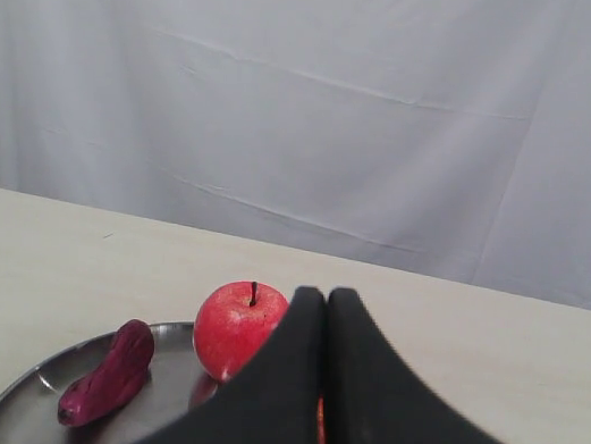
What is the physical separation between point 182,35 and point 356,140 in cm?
38.1

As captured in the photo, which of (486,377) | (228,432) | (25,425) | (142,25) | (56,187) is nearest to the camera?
(228,432)

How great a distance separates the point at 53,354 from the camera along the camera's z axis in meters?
0.46

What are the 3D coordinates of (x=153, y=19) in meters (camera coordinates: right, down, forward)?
(-0.264, -0.376, 1.034)

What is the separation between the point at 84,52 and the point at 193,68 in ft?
0.70

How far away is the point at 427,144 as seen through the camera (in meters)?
1.01

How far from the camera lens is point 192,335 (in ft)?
1.64

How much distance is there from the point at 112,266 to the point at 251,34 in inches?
22.11

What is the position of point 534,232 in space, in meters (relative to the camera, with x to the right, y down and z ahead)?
(0.432, 0.018, 1.004)

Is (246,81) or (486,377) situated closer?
(486,377)

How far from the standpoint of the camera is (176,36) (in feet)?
3.41

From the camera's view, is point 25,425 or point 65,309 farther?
point 65,309

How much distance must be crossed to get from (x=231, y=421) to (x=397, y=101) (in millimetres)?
984

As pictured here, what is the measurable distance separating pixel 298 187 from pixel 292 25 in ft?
1.01

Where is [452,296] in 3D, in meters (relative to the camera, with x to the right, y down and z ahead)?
(0.182, 0.087, 0.654)

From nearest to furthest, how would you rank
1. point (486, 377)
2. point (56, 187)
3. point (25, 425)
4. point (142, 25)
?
1. point (25, 425)
2. point (486, 377)
3. point (142, 25)
4. point (56, 187)

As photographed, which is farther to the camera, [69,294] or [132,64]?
[132,64]

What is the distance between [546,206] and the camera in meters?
0.98

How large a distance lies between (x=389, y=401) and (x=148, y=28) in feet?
3.54

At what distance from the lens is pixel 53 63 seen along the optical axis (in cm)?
108.5

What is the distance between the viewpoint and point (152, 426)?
41.8cm

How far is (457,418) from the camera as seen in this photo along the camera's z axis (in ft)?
0.24

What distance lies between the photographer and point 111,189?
1179 mm
